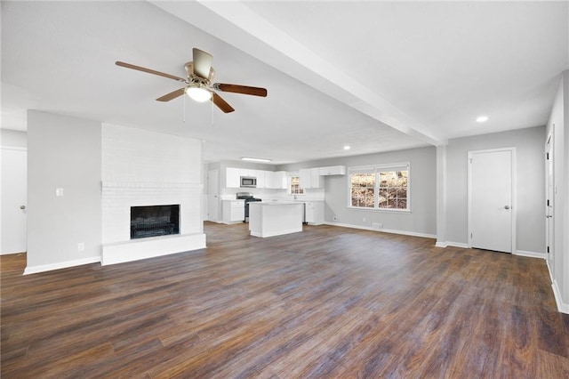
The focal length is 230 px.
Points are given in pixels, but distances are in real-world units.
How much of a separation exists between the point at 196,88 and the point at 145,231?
3805 millimetres

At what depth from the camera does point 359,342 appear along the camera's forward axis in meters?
1.96

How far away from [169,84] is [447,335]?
379cm

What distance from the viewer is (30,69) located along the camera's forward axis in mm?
2367

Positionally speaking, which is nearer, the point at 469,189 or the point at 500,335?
the point at 500,335

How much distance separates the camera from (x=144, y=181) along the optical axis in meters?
4.73

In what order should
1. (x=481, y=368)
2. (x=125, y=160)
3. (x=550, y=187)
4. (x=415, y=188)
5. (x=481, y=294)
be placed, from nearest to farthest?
1. (x=481, y=368)
2. (x=481, y=294)
3. (x=550, y=187)
4. (x=125, y=160)
5. (x=415, y=188)

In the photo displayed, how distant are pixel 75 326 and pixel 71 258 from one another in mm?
2426

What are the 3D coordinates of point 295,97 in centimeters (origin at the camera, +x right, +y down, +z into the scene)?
(15, -121, 306)

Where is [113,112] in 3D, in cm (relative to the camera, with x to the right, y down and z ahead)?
(-272, -122, 371)

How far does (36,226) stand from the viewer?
144 inches

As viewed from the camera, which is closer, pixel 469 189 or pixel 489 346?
pixel 489 346

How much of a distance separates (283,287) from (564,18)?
11.5 feet

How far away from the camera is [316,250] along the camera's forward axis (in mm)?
4965

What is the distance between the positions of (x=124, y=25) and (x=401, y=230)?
23.9ft

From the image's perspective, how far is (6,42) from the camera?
6.26 feet

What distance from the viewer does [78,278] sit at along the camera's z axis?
3.41 m

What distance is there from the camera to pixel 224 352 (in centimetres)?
183

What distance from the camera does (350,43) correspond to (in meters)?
1.94

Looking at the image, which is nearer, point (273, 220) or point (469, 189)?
point (469, 189)

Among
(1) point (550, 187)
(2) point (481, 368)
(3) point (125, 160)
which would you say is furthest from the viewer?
(3) point (125, 160)

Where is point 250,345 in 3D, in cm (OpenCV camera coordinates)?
(-28, 128, 192)

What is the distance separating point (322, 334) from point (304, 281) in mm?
1214
